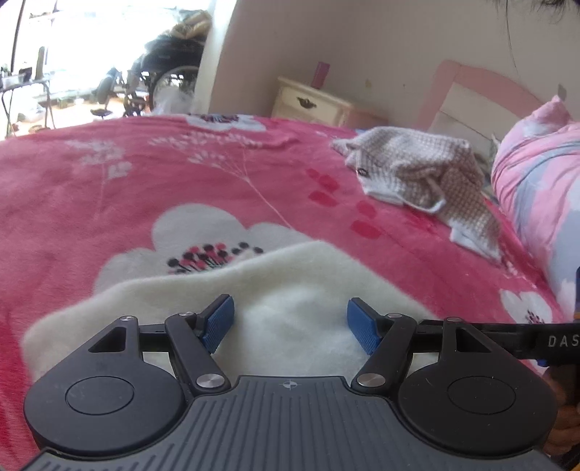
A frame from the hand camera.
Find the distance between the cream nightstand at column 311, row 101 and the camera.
1.288 metres
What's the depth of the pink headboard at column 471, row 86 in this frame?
0.963 metres
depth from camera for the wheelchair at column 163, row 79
1.476 metres
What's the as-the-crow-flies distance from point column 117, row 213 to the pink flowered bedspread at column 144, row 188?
0.056 metres
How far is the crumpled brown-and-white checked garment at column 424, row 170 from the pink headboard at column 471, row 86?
0.967 metres
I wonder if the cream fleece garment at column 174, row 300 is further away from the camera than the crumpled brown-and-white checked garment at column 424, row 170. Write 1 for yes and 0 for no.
0
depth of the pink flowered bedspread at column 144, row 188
0.293 metres
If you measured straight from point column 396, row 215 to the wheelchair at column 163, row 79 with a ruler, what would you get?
1.812 metres
